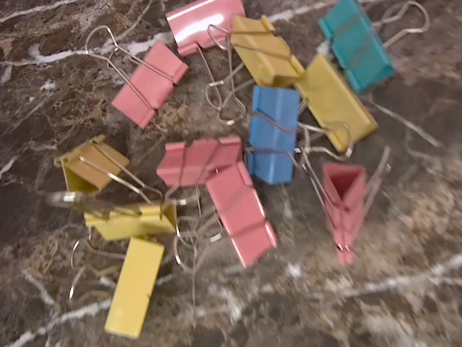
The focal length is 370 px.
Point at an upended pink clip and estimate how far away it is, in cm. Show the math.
Pixel: (161, 68)
Endpoints: (127, 116), (173, 53)
Span in pixels = sqrt((173 - 127)**2 + (116 - 53)**2) = 78 px
Real span ~ 5.0 cm
Distance from the camera = focal length * real span / span in pixels = 370 * 5.0 / 78 = 23.7 cm
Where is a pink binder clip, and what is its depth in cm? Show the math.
Pixel: (231, 189)
Endpoints: (223, 169), (260, 255)
Span in pixels = sqrt((260 - 223)**2 + (255 - 169)**2) = 94 px
Real span ~ 5.1 cm
Distance from the camera = focal length * real span / span in pixels = 370 * 5.1 / 94 = 20.1 cm
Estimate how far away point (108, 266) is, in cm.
24.6
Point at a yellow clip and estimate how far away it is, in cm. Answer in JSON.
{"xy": [143, 258], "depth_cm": 21.8}
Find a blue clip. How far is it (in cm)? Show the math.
Pixel: (275, 102)
Endpoints: (249, 133), (295, 138)
Span in pixels = sqrt((295 - 249)**2 + (138 - 133)**2) = 46 px
Real span ~ 2.8 cm
Distance from the camera = focal length * real span / span in pixels = 370 * 2.8 / 46 = 22.5 cm
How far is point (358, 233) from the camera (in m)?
0.215
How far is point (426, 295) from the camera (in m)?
0.202
